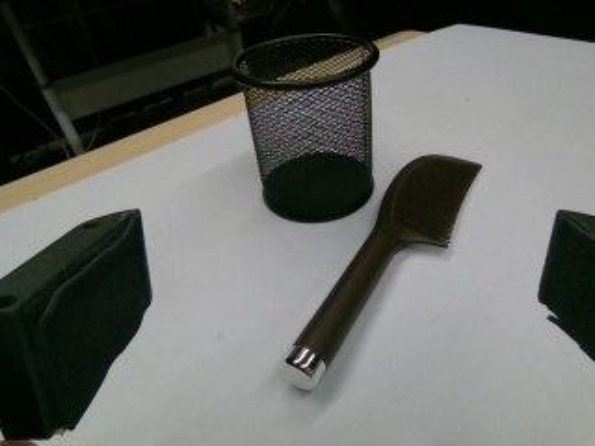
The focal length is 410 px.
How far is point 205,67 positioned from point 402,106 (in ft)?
5.01

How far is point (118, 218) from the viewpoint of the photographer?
8.9cm

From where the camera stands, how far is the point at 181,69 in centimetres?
167.6

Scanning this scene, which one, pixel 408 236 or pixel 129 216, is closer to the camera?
pixel 129 216

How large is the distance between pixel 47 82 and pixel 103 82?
18.9cm

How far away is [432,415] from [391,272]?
0.275ft

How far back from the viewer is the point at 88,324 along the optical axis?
0.241 ft

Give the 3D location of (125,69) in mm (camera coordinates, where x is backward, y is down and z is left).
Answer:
(-1555, -582, 650)

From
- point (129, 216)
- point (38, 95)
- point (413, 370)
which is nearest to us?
point (129, 216)

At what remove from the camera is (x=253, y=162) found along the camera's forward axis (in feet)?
1.14

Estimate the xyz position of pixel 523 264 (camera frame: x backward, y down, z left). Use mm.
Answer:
(-224, 24, -130)

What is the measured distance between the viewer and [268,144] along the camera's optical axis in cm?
25.2

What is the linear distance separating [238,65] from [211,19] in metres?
1.90

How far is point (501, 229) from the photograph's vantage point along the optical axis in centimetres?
24.8

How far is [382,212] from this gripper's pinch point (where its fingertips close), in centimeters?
15.1

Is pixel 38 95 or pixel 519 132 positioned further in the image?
pixel 38 95

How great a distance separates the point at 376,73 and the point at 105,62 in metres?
1.66

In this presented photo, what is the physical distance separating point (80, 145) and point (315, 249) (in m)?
1.55

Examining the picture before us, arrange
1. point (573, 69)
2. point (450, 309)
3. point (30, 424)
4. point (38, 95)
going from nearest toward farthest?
point (30, 424) → point (450, 309) → point (573, 69) → point (38, 95)

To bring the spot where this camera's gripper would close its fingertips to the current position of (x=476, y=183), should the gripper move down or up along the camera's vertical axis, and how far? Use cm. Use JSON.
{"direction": "up", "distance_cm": 3.1}

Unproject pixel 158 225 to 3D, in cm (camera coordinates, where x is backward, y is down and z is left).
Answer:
(-29.4, 0.2, 9.9)

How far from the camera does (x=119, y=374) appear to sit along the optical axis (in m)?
0.20

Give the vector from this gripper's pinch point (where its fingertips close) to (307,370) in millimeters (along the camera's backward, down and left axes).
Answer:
(-59, 61, 11)

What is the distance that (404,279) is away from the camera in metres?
0.23

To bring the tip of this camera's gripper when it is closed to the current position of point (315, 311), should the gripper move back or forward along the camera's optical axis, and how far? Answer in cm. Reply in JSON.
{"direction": "forward", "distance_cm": 8.7}

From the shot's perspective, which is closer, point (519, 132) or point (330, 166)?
point (330, 166)

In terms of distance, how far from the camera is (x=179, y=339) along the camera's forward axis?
21.5 cm
